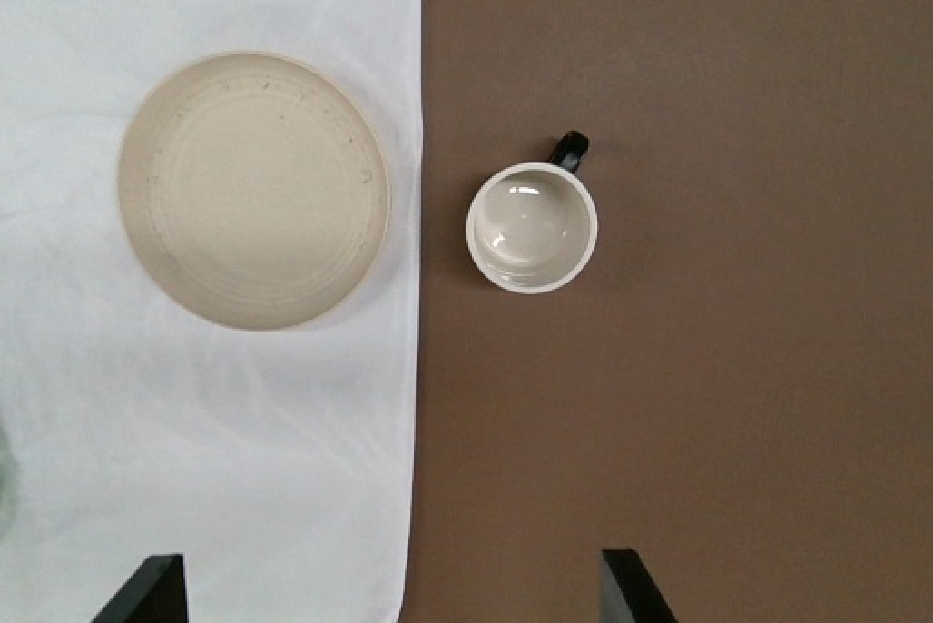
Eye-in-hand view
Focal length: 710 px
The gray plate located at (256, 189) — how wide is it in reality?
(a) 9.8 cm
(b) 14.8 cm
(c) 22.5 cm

c

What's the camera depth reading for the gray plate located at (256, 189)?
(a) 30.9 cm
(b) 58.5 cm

b

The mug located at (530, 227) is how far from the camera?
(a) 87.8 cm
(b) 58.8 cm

b

